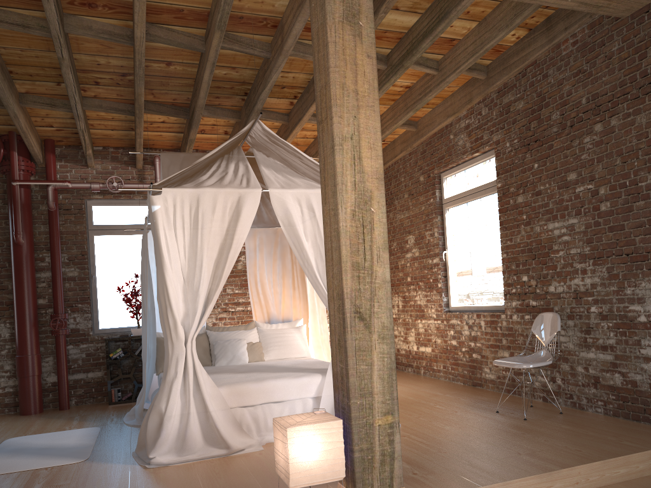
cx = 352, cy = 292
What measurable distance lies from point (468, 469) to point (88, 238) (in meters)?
6.05

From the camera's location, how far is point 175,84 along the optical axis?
5.80 m

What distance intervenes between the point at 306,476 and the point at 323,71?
7.29 ft

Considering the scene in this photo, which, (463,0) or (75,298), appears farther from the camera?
(75,298)

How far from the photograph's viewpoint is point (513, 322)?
588 centimetres

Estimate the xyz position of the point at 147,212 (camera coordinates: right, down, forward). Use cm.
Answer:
(-196, -76, 533)

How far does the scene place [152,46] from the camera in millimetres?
5024

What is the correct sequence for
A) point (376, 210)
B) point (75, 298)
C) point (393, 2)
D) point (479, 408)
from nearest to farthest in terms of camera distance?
point (376, 210) < point (393, 2) < point (479, 408) < point (75, 298)

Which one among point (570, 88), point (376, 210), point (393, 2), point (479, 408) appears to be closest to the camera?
point (376, 210)

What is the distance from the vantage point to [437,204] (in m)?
7.24

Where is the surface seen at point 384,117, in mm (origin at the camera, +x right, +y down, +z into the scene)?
(379, -2198, 7054)

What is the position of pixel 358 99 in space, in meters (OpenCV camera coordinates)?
(0.02, -1.07, 3.11)

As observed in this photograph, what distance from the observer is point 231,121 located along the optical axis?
6.94 m

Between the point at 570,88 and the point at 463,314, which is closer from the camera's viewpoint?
the point at 570,88

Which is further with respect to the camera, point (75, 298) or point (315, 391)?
point (75, 298)

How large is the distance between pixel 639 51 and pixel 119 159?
20.4ft

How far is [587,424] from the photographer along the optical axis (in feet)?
14.9

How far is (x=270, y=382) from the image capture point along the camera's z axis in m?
4.75

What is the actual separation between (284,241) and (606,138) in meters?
3.82

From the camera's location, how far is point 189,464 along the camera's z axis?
4.13 m

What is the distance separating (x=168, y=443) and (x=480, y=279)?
3.93 meters

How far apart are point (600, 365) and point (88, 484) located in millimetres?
4099

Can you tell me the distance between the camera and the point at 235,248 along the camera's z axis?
4524 mm
